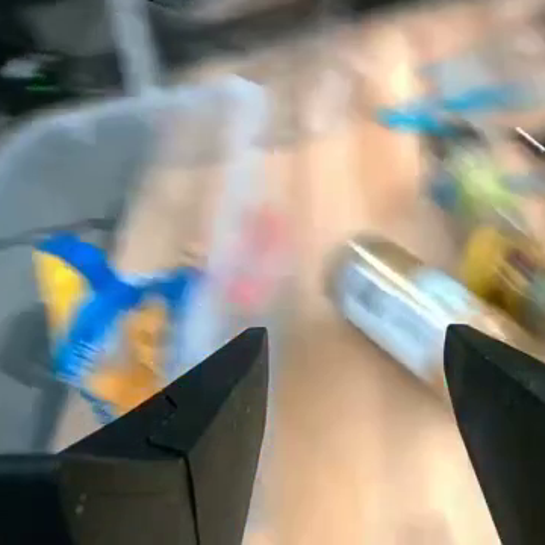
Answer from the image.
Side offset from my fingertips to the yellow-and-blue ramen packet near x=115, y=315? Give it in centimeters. left 10.1 centimeters
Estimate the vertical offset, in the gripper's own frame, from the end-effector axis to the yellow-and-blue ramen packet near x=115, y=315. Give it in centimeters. down 4.0 centimeters
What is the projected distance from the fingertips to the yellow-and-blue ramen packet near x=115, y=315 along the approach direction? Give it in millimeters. approx. 104 millimeters
